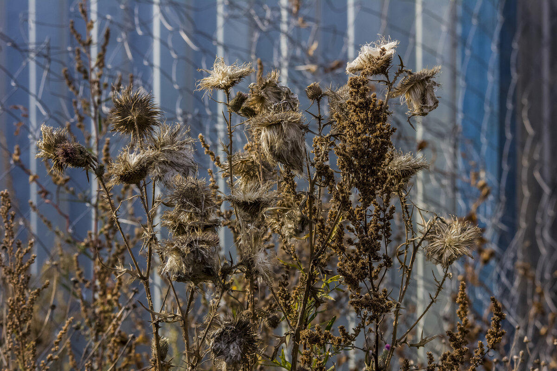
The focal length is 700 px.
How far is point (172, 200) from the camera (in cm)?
44.6
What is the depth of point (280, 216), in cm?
50.3
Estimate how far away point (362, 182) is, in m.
0.461
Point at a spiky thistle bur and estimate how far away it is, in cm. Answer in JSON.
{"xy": [281, 137], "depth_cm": 43.4}
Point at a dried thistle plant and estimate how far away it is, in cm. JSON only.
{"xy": [171, 153], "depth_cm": 45.3}
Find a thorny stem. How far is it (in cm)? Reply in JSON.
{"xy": [229, 140], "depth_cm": 48.0}
